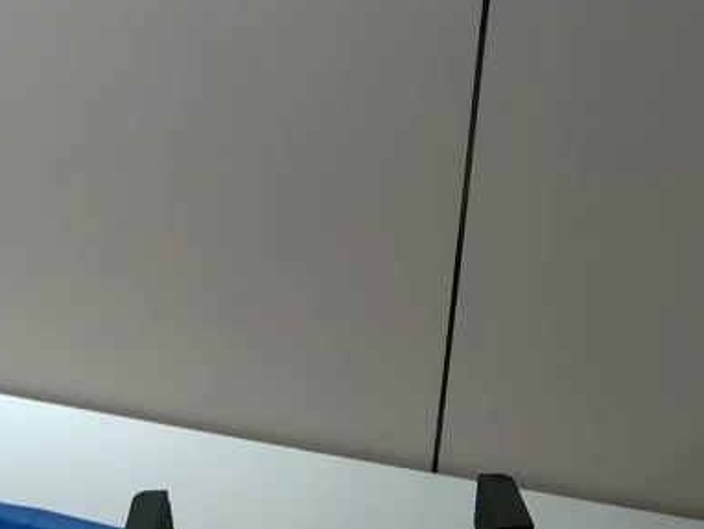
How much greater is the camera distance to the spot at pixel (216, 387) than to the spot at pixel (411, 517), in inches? 3.3 inches
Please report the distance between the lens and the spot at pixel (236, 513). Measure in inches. 19.7 inches
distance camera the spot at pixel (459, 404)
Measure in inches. 21.6 inches
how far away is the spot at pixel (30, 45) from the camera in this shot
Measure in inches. 21.3 inches
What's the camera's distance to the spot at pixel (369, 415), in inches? 22.4 inches
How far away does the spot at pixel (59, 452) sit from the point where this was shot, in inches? 21.8 inches
